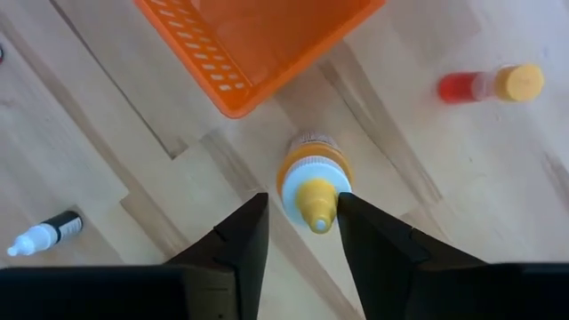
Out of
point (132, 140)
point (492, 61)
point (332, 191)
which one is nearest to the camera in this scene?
point (332, 191)

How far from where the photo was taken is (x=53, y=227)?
0.205 meters

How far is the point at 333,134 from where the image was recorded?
200 millimetres

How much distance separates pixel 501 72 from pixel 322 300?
7.46 inches

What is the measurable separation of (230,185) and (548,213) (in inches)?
8.75

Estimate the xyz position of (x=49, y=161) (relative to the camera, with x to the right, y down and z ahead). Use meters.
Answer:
(-0.181, 0.001, 0.221)

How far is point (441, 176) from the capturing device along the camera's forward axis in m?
0.199

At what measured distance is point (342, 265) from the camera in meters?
0.218

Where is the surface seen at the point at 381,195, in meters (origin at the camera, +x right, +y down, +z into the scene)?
(0.070, 0.025, 0.205)

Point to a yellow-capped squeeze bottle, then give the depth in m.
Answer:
(313, 186), 0.110 m

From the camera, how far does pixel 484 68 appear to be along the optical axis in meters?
0.184

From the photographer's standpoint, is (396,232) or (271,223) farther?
(271,223)

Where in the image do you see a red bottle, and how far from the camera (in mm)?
[489, 84], 137 mm

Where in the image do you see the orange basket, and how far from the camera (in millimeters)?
[259, 53], 192 millimeters

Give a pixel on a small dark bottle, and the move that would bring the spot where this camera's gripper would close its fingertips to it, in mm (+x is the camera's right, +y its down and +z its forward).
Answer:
[44,233], offset (-176, 33, 89)

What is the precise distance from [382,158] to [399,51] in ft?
0.233

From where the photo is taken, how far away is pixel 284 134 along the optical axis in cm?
20.3

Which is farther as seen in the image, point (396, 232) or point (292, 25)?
point (292, 25)

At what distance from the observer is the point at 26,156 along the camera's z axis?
8.73 inches

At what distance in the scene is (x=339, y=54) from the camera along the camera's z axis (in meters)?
0.190
